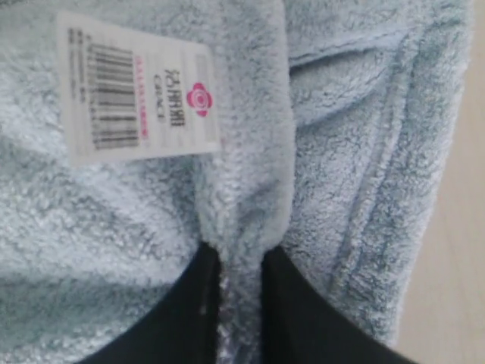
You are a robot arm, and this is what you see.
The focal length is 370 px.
### Which half of the photo, right or left, would you crop off to get rid of the part of the towel seen at (x=356, y=152)?
right

### If the robot shifts sideways to the camera's right, does it go away from or toward the towel seen at (x=356, y=152)?
toward

